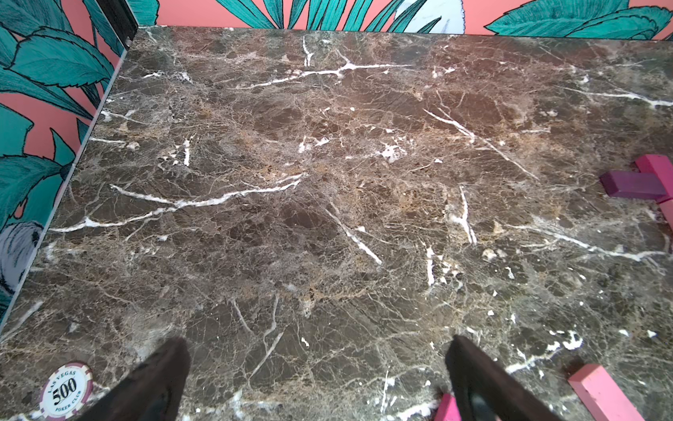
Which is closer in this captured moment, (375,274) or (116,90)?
(375,274)

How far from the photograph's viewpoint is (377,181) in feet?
1.120

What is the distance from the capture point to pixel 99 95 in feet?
1.303

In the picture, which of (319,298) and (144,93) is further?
(144,93)

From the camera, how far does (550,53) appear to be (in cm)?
48.3

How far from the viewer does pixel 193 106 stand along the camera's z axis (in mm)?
361

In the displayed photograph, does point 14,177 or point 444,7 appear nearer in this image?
point 14,177

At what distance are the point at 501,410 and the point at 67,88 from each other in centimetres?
53.9

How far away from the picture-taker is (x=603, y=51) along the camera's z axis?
498 mm

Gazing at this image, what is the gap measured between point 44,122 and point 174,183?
7.61 inches

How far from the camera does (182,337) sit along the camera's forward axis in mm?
248

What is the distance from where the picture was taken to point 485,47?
1.560 feet

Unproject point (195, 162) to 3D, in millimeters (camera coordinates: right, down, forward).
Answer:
(-179, -57, 325)

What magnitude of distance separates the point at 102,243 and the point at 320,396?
268 mm

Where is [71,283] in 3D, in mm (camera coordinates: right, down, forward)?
(-268, 69, 254)

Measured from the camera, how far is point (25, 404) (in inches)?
8.39

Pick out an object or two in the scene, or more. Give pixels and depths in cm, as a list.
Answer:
- poker chip [65, 389]: 22.0 cm

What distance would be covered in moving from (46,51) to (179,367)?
46.1 cm
